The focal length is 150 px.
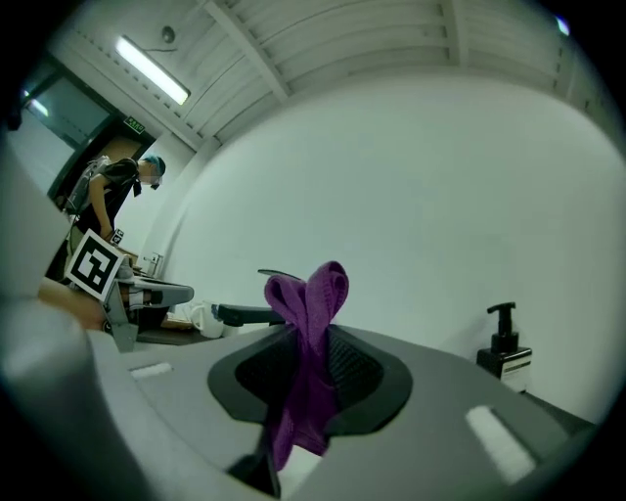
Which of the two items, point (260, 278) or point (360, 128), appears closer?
point (260, 278)

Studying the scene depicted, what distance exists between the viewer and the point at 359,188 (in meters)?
0.347

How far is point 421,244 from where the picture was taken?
0.240 meters

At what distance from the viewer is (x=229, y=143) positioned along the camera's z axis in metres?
1.295

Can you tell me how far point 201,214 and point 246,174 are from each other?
1.313ft

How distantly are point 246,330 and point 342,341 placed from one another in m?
0.353

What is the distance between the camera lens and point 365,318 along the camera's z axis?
0.780 feet

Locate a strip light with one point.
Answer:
(151, 69)

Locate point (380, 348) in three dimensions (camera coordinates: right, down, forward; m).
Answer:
(0.033, 0.049, 0.061)

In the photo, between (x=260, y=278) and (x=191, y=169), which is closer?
(x=260, y=278)

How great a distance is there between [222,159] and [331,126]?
42.49 inches

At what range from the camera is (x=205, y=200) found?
0.829 m

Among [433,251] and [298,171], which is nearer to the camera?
[433,251]

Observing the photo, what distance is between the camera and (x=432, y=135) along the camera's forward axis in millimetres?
306

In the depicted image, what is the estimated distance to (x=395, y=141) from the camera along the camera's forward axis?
1.166 feet

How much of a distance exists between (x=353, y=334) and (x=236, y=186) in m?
0.820

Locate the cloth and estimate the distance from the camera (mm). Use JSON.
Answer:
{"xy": [307, 293], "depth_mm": 108}

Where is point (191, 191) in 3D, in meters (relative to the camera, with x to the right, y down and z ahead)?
(-1.268, -0.596, 1.210)

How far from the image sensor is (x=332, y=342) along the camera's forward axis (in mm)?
90
